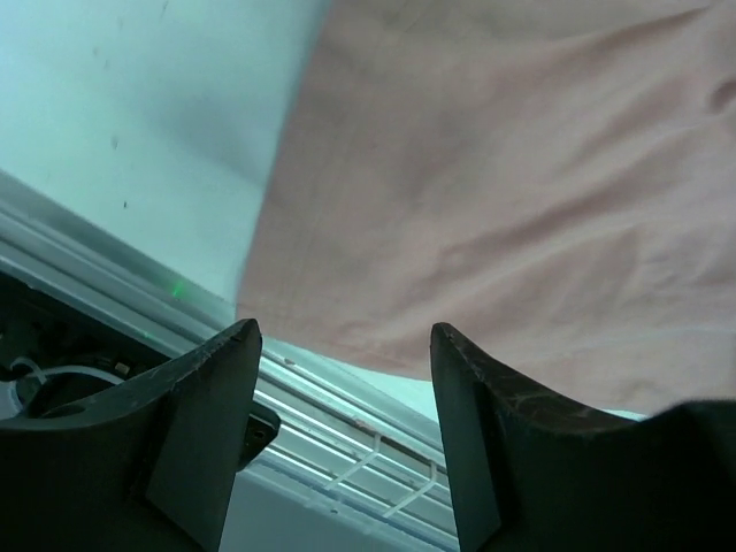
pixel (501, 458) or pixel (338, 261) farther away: pixel (338, 261)
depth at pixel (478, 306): 21.5 centimeters
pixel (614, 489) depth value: 4.7 centimeters
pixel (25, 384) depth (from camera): 27.7 centimeters
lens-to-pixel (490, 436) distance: 8.0 centimeters
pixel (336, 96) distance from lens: 16.6 centimeters
